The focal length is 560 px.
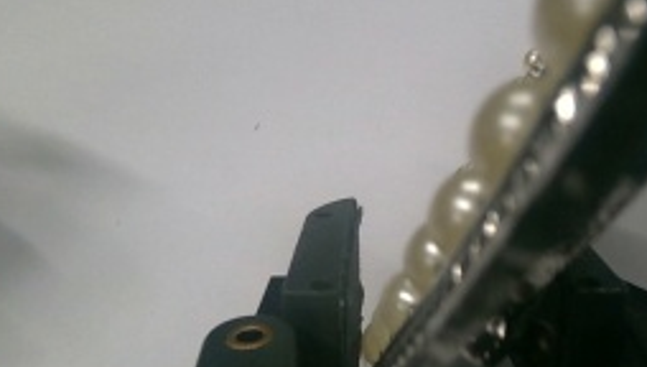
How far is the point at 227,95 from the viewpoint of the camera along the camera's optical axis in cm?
23.8

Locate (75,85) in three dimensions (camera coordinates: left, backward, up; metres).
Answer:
(0.114, -0.273, 0.045)

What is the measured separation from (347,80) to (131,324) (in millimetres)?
122

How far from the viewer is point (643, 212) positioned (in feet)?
0.487

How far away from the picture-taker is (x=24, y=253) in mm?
198

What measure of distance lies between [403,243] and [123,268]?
0.090 meters

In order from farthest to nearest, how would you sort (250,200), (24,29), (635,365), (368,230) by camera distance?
(24,29)
(250,200)
(368,230)
(635,365)

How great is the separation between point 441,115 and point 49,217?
0.145 meters

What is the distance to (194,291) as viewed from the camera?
168mm

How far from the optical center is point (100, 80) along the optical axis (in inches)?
10.62

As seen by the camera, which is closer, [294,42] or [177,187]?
[177,187]

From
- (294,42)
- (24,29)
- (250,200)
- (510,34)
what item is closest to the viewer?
(250,200)

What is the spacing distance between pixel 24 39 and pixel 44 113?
0.272ft

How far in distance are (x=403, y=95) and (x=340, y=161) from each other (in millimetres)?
40

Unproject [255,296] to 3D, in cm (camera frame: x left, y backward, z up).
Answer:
(1.9, -16.1, -3.3)

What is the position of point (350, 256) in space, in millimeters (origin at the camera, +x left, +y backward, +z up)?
(-4, -85, -11)

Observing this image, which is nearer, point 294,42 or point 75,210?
point 75,210

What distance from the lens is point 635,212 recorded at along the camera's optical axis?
0.149m

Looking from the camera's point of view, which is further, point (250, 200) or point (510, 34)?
point (510, 34)

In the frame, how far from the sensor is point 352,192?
0.181 m

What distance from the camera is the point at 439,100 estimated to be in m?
0.203

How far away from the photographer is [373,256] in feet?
0.528

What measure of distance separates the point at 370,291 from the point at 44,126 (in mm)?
177
